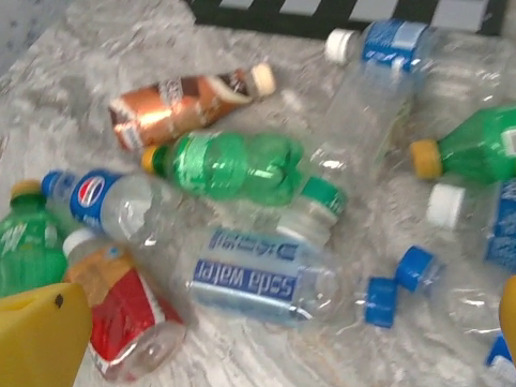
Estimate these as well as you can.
### The green bottle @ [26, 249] is where the white bottle cap @ [446, 197] has to end up. Which way does it move, left or right?
left

### is the white bottle cap @ [446, 197] narrow enough for a gripper opening of 0.05 metres? Answer yes or no.
yes

